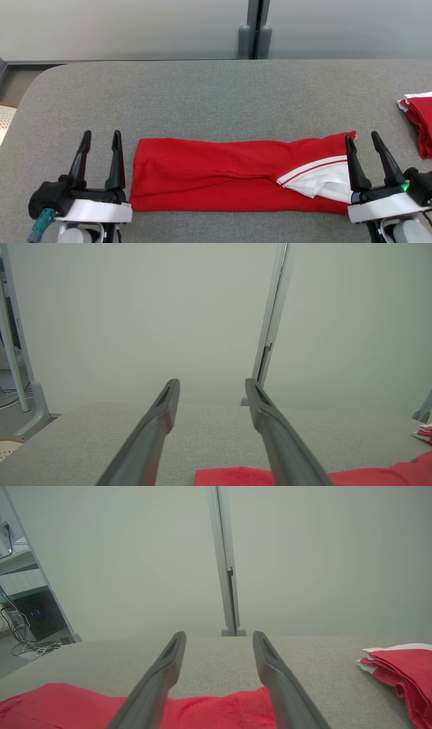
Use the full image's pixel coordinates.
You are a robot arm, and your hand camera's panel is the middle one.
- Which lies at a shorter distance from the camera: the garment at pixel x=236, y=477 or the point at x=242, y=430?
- It looks like the garment at pixel x=236, y=477 is nearer.
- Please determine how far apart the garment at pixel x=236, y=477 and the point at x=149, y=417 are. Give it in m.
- Around 0.209 m, point to point.
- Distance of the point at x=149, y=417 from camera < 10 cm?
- Yes
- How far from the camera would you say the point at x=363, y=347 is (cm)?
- Depth: 74.2 cm.
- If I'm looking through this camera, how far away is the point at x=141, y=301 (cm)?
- 62.3 cm, roughly.
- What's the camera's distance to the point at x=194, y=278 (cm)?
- Roughly 61.0 cm from the viewpoint.
